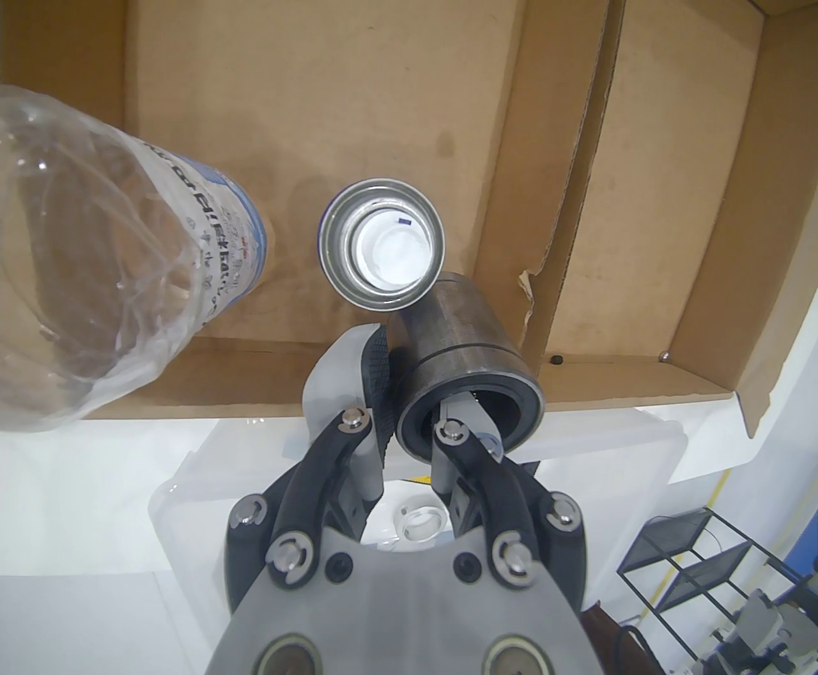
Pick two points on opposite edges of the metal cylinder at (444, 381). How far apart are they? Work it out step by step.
True size: about 5.0 cm
Edges: (395, 412), (510, 341)
Size in pixels = sqrt((510 - 395)^2 + (412 - 341)^2) = 135 px
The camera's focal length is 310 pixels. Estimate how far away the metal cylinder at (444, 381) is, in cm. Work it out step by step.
Depth = focal length * true size / size in pixels = 310 * 5.0 / 135 = 11.5 cm
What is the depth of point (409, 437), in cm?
11.5
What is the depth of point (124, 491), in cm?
21.2
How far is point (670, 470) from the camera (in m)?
0.20
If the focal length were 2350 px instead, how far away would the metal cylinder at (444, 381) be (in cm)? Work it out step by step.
Depth = focal length * true size / size in pixels = 2350 * 5.0 / 135 = 87.0 cm
